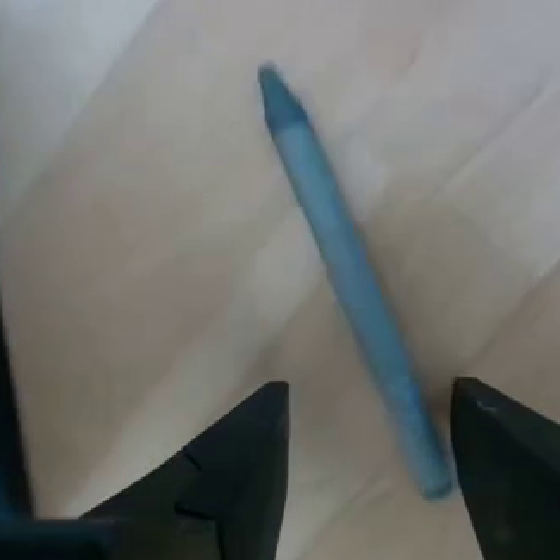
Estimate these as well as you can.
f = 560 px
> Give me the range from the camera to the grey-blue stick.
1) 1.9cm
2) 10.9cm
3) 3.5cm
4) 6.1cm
2) 10.9cm
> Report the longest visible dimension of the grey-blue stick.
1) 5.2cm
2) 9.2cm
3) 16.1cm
2) 9.2cm
